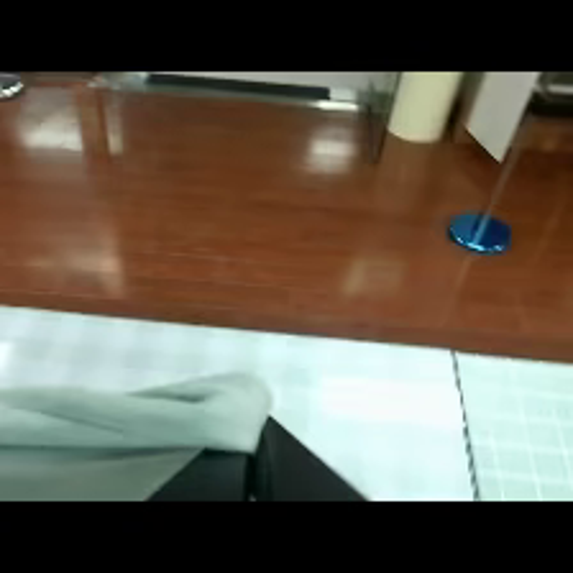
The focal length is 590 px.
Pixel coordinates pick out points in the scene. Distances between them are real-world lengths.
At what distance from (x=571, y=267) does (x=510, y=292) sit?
12.2cm

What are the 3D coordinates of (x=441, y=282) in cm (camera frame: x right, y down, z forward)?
(27.8, -5.2, 84.8)

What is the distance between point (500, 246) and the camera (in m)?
0.891

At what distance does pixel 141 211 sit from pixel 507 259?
22.37 inches

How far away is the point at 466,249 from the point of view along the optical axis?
0.899 m

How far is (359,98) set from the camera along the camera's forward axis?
3.985 ft

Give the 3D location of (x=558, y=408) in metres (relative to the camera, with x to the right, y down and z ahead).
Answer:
(0.374, 0.108, 0.711)

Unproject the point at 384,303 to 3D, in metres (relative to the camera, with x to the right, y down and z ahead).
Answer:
(0.190, -0.021, 0.816)

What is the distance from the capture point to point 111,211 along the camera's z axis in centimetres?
92.8

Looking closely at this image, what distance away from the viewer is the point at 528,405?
0.712m

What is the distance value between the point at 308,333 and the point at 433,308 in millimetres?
180

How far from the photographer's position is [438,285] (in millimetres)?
843

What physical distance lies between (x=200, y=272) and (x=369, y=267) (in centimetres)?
24.8

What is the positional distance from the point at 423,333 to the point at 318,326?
14.1cm

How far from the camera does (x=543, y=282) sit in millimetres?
855

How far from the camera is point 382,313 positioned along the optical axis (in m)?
0.803

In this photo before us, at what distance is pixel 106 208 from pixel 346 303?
1.347ft

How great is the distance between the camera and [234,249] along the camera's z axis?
880mm
